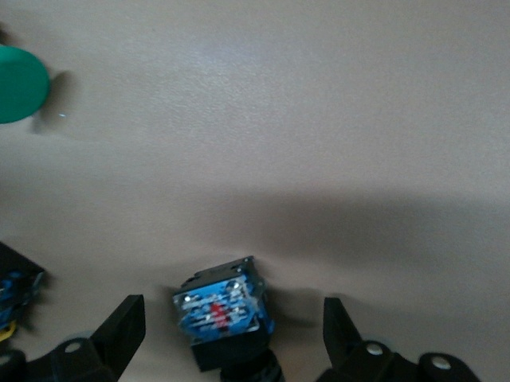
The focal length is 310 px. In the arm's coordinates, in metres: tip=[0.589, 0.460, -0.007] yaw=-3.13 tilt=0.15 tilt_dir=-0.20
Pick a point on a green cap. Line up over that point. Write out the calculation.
Green cap: at (17, 83)
Where the gripper would land: (236, 304)
Error right in the picture ≈ -0.095 m
Error up in the picture ≈ 0.112 m
Picture right, in the arm's axes = (cos(yaw), sin(yaw)) = (cos(-3.13), sin(-3.13)) = (-1.000, -0.012)
Picture up, in the arm's axes = (-sin(yaw), cos(yaw)) = (0.012, -1.000)
Move = error right × picture right + error up × picture up = -0.095 × (-1.000, -0.012) + 0.112 × (0.012, -1.000) = (0.096, -0.111) m
New position = tip + move = (0.589, 0.460) + (0.096, -0.111) = (0.685, 0.349) m
Distance to move = √(0.096² + (-0.111)²) = 0.147 m
Lined up already (within 0.02 m)? 0.147 ≥ 0.02, so no
